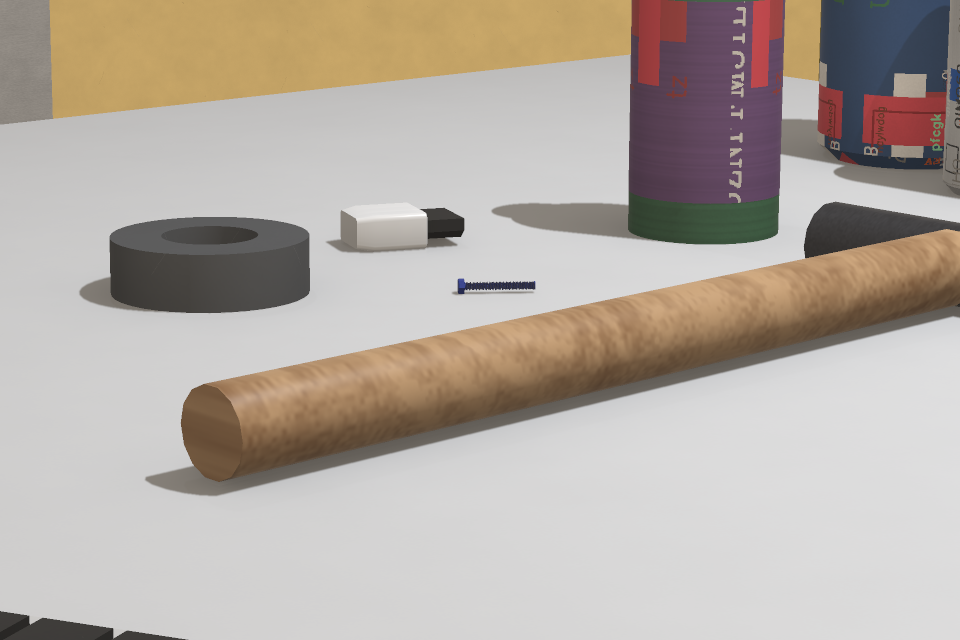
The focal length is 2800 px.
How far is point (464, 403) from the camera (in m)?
0.746
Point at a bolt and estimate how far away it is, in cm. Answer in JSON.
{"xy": [493, 286], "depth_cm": 92.6}
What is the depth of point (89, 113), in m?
3.982
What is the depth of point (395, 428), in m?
0.731
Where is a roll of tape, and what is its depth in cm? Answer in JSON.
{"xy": [209, 264], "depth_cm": 89.2}
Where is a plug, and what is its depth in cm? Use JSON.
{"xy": [396, 226], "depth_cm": 99.3}
